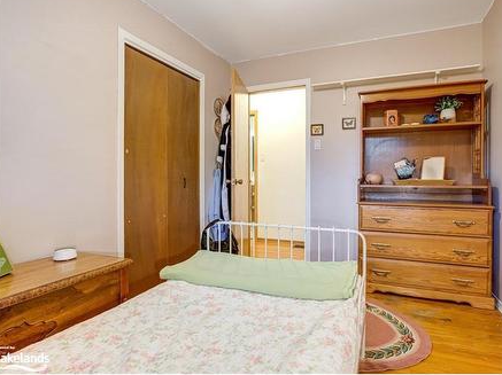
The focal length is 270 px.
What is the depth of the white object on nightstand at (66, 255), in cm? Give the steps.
Edge pixels: (52, 256), (77, 253)
Real size ≈ 13.8 cm
Size in pixels = √((77 − 52)² + (256 − 253)²) = 25 px
Distance = focal length × real size ÷ size in pixels = 270 × 13.8 ÷ 25 = 149.0 cm
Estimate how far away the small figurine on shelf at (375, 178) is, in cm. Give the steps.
Edge pixels: (364, 178), (383, 178)
Real size ≈ 18.6 cm
Size in pixels = 383 − 364 = 19 px
Distance = focal length × real size ÷ size in pixels = 270 × 18.6 ÷ 19 = 264.3 cm
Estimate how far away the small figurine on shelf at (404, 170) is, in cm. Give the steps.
Edge pixels: (393, 168), (416, 168)
Real size ≈ 21.8 cm
Size in pixels = 416 − 393 = 23 px
Distance = focal length × real size ÷ size in pixels = 270 × 21.8 ÷ 23 = 255.9 cm
